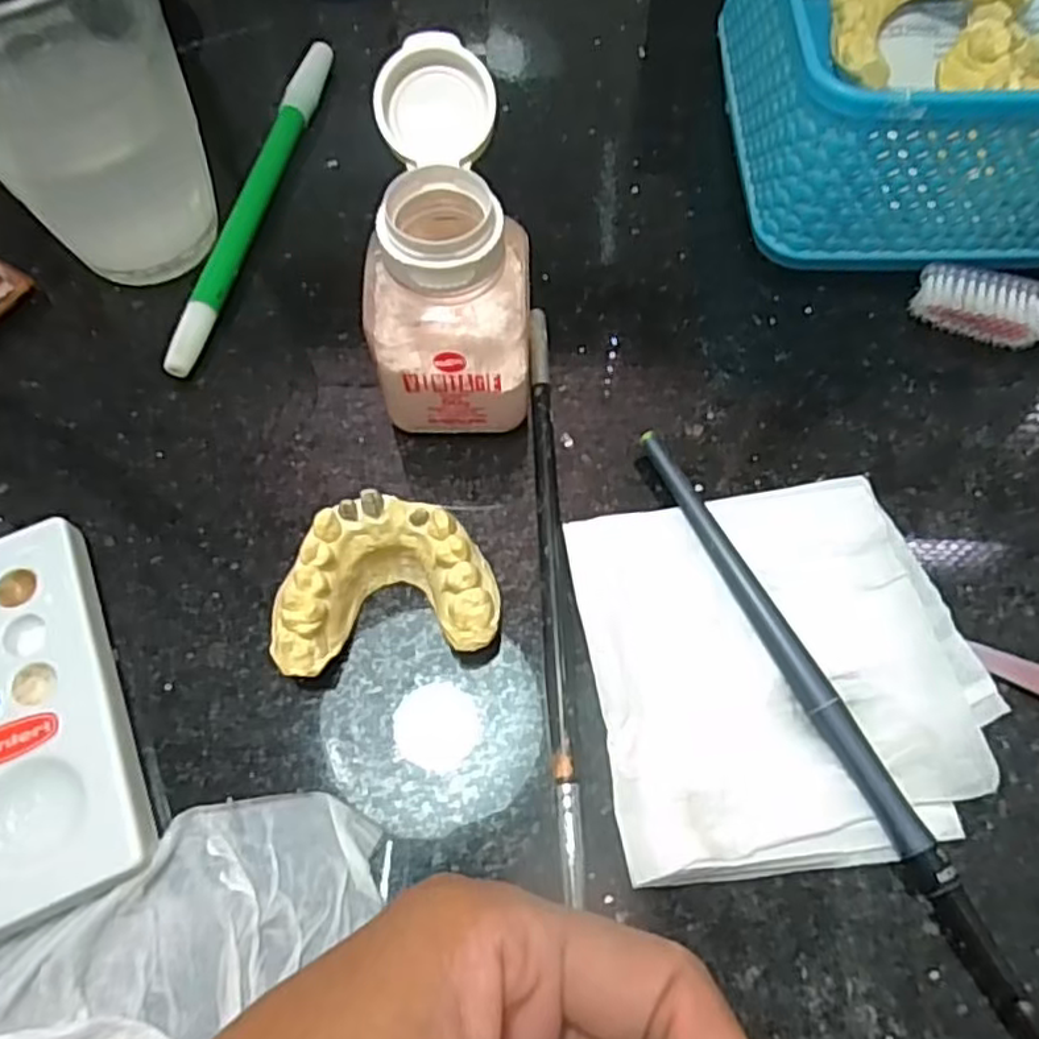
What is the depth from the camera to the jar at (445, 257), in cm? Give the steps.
Edges: (445, 32), (445, 435)
Real span across the view ≈ 10.7 cm
Apparent span = 435 − 32 = 403 px
Focal length ≈ 800 px
Distance from the camera = focal length × real span / apparent span = 800 × 10.7 / 403 = 21.2 cm
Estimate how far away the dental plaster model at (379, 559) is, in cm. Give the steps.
Edges: (274, 596), (501, 596)
Real span across the view ≈ 5.7 cm
Apparent span = 501 − 274 = 227 px
Distance from the camera = focal length × real span / apparent span = 800 × 5.7 / 227 = 20.1 cm
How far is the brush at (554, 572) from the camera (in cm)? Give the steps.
Edges: (539, 308), (572, 908)
Real span across the view ≈ 16.1 cm
Apparent span = √((572 − 539)² + (908 − 308)²) = 601 px
Distance from the camera = focal length × real span / apparent span = 800 × 16.1 / 601 = 21.4 cm
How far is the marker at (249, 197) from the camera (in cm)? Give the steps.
Edges: (327, 42), (172, 376)
Real span across the view ≈ 12.2 cm
Apparent span = √((327 − 172)² + (376 − 42)²) = 368 px
Distance from the camera = focal length × real span / apparent span = 800 × 12.2 / 368 = 26.5 cm
